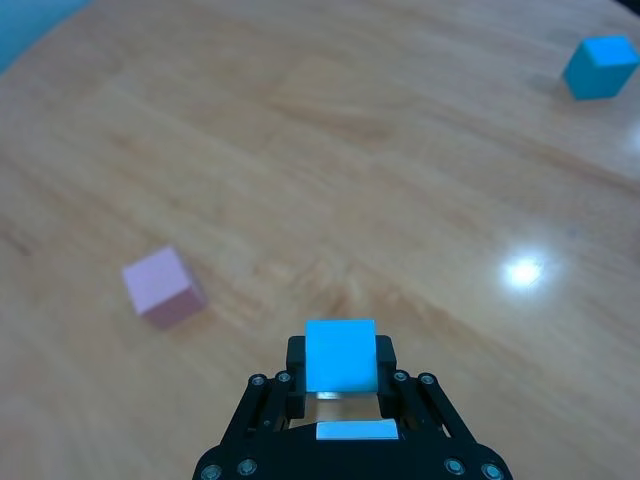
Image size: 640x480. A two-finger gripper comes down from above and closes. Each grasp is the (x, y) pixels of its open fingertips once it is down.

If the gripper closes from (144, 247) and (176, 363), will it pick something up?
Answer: Yes

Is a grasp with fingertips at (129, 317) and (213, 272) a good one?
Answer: Yes

